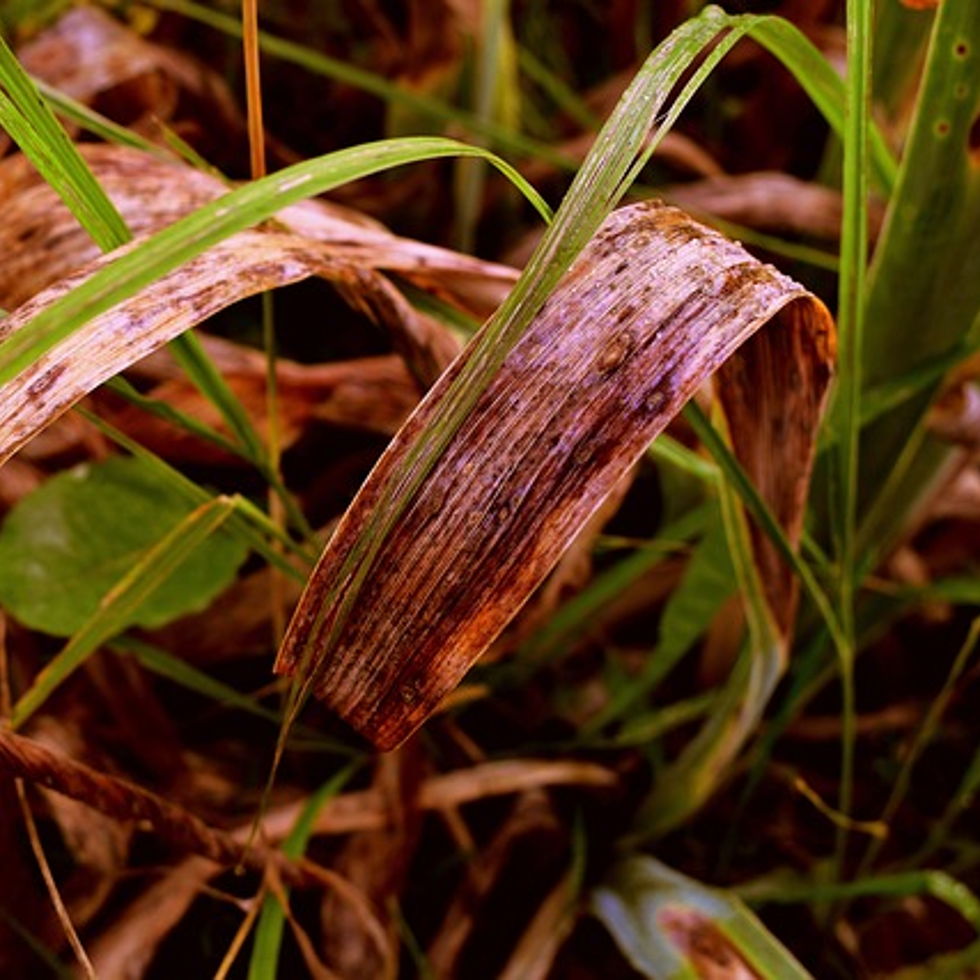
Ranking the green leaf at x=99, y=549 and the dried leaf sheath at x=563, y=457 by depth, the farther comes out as the green leaf.
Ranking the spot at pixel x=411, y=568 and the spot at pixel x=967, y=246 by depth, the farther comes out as the spot at pixel x=967, y=246.
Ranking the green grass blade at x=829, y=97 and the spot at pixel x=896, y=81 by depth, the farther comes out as the spot at pixel x=896, y=81.
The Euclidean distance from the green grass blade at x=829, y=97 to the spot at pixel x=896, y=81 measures 4.8 inches.
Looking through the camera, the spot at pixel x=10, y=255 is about 15.4 inches away.
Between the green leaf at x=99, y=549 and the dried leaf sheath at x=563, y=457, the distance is 5.3 inches.
